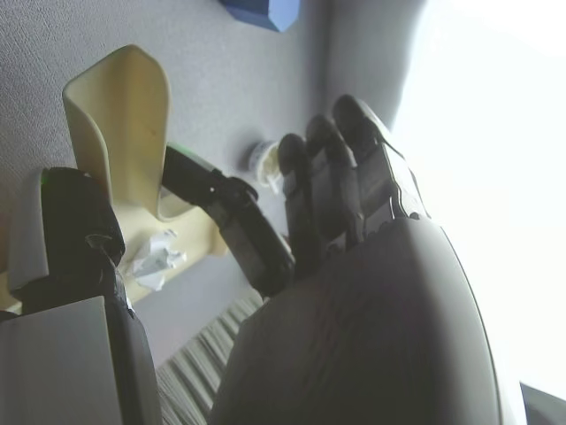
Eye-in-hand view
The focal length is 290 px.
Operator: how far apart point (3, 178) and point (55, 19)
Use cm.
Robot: ~6.9cm.
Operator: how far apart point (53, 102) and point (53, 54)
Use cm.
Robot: ~1.9cm.
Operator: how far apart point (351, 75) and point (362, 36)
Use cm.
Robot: ~3.7cm.
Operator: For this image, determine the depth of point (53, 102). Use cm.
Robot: ~12.5cm.
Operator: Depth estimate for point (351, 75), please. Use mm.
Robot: ~304mm.
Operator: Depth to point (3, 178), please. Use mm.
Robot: ~121mm.
